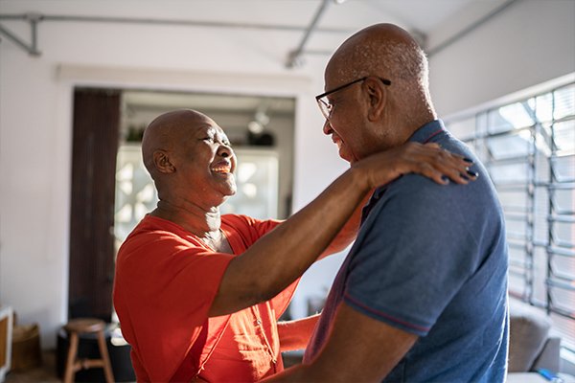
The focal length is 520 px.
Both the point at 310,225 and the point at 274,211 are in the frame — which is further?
the point at 274,211

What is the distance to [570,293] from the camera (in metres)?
3.57

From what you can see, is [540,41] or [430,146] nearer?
[430,146]

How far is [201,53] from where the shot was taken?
218 inches

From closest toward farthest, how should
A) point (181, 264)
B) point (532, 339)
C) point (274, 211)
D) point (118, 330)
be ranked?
point (181, 264) → point (532, 339) → point (118, 330) → point (274, 211)

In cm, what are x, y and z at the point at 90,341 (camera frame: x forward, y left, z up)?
(443, 166, -127)

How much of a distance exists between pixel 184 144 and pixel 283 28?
160 inches

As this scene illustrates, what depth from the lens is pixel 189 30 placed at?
5.51 meters

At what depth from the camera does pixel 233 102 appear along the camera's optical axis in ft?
29.4

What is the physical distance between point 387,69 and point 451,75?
4159 millimetres

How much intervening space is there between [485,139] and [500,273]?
3.85m

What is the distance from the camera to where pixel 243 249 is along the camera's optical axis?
1.73 meters

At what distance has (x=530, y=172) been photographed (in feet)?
13.0

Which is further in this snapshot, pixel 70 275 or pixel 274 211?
pixel 274 211

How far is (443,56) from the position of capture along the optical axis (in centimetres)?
517

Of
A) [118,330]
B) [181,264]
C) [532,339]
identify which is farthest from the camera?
[118,330]

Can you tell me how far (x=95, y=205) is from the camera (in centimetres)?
557

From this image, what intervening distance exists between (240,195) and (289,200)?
2.23 meters

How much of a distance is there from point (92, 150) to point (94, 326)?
2098 millimetres

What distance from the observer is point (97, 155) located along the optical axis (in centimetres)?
556

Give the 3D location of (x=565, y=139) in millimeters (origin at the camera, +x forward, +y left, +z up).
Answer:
(3539, -1880, 353)

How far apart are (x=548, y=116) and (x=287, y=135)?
7.10 meters

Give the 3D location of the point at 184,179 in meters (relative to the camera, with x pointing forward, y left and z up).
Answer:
(1.57, 0.31, 0.04)
